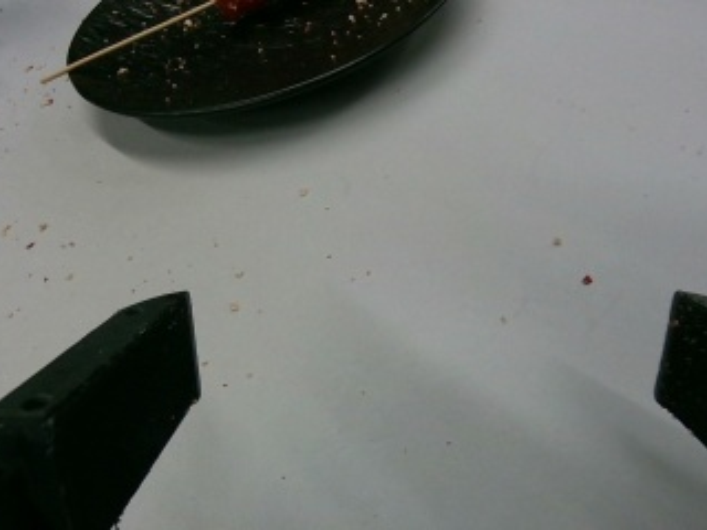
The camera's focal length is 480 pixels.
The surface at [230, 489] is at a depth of 12.4 centimeters.
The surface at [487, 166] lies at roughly 16.7 centimeters from the camera.
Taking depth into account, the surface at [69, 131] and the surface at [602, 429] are 26.6 centimeters apart.
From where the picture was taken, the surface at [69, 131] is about 24.9 centimeters away.
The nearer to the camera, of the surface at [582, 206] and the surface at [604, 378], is the surface at [604, 378].
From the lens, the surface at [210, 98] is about 19.7 centimeters away.
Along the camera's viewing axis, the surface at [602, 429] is 10.9 centimeters out.
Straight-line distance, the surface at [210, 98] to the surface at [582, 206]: 14.7 centimeters.
